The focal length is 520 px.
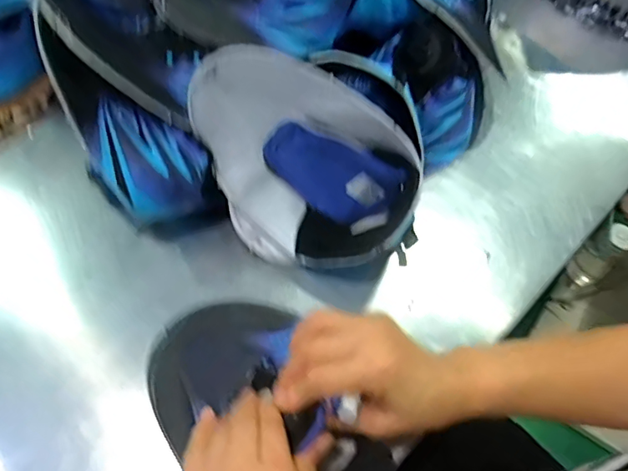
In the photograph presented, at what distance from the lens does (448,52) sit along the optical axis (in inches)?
20.05

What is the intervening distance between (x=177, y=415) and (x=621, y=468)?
303mm

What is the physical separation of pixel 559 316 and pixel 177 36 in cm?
107.8

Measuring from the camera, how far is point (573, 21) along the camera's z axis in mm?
683

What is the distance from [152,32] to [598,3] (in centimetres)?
55.4

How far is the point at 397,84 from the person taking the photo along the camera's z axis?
44.6 centimetres

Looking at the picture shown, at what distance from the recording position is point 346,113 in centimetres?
39.4

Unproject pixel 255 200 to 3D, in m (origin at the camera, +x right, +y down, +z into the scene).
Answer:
(-0.054, -0.033, 0.482)

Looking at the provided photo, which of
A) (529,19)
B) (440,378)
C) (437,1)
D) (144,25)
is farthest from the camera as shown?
(529,19)

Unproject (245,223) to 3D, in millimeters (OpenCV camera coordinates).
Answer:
(-63, -11, 484)

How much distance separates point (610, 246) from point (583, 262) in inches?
3.32

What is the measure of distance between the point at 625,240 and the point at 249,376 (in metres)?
1.012

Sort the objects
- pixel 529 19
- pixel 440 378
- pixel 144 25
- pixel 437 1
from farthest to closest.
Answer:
1. pixel 529 19
2. pixel 437 1
3. pixel 144 25
4. pixel 440 378

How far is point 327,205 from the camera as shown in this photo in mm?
473

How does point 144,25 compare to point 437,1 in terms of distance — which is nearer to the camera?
point 144,25

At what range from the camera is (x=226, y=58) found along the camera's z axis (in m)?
0.387

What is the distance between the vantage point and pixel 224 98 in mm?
411

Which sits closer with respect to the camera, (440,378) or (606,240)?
(440,378)

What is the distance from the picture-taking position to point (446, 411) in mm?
354

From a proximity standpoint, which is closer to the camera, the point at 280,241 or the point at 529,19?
the point at 280,241

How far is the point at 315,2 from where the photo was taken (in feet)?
1.641

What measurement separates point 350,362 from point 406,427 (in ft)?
0.196

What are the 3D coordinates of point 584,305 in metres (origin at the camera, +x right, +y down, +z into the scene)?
(0.618, 0.160, 1.194)
